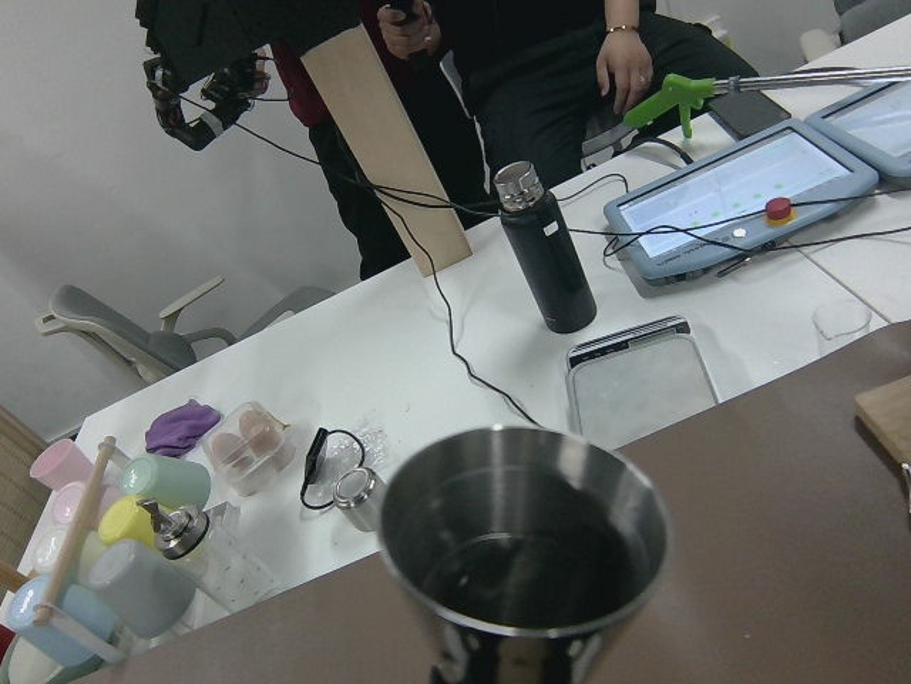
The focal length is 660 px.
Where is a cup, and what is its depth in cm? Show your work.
Pixel: (840, 321)
Edge pixels: (817, 332), (866, 308)
Span in pixels = √((866 − 817)² + (332 − 308)²) = 55 px
Physical span ≈ 4.9 cm
Depth = focal length × physical span ÷ span in pixels = 660 × 4.9 ÷ 55 = 58.8 cm
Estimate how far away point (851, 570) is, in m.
0.42
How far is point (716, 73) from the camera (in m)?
1.20
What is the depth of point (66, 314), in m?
1.41
